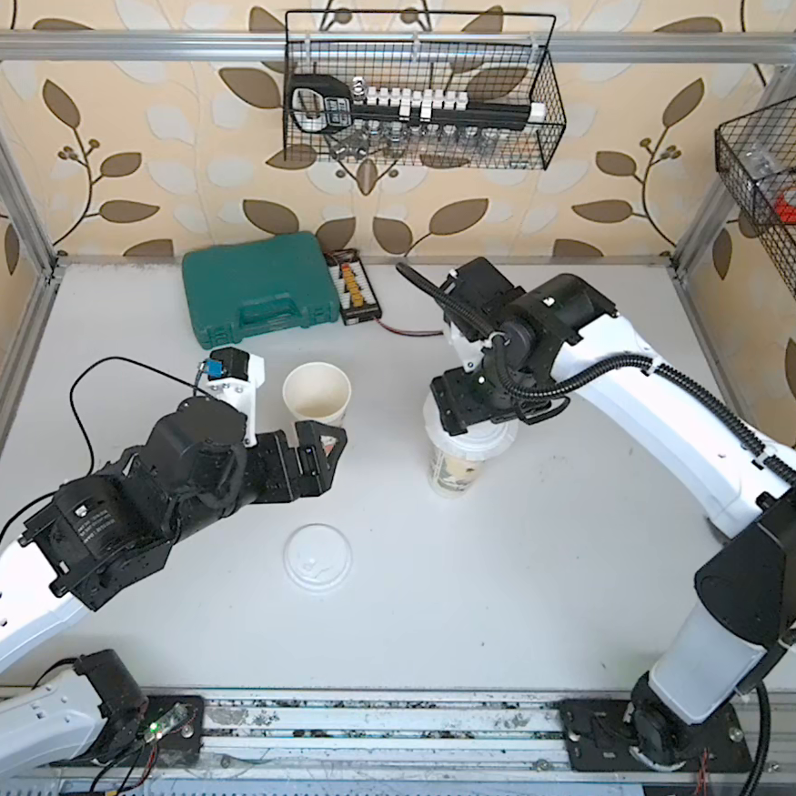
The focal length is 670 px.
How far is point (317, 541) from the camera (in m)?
0.897
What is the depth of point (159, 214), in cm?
119.5
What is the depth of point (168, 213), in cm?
120.1
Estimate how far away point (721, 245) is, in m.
1.190
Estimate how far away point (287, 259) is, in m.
1.185
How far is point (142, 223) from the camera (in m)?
1.219
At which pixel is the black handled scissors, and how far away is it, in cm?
(321, 102), 85.2 cm
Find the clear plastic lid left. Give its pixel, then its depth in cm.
(317, 557), 87.7 cm
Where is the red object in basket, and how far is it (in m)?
(784, 209), 0.828 m
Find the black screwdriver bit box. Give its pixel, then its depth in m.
(347, 260), 1.225 m
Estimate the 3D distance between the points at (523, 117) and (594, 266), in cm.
51.0
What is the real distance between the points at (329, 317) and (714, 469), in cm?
71.4
